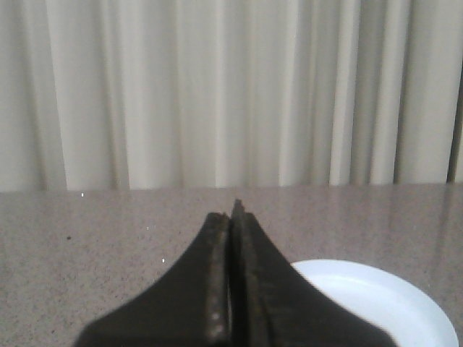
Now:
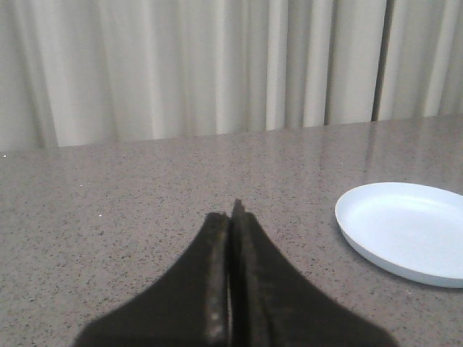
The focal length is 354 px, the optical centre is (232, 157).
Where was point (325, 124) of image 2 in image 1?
[395, 183]
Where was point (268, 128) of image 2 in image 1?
[332, 183]
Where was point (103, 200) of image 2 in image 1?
[168, 245]
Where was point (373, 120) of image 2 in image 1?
[449, 182]
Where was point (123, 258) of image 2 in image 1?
hidden
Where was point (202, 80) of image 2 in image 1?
[267, 133]
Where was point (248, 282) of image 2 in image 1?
on the gripper
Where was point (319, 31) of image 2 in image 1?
[389, 89]
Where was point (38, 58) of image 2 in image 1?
[123, 109]
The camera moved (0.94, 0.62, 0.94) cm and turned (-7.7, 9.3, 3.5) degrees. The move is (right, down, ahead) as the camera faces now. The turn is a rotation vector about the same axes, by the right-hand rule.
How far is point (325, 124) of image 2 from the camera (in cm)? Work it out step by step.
Match in image 1: (395, 183)
Lens distortion: small
Without the rotation = (395, 183) rotated by (7.7, -9.3, -3.5) degrees = (330, 127)
Disparity in x = 330 - 325 = 5 px, too small to triangulate
Depth by eye ≈ 80.2 cm
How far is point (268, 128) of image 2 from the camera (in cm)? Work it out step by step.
Match in image 1: (332, 183)
Lens distortion: small
Without the rotation = (332, 183) rotated by (7.7, -9.3, -3.5) degrees = (272, 131)
Disparity in x = 272 - 268 = 4 px, too small to triangulate
Depth by eye ≈ 77.5 cm
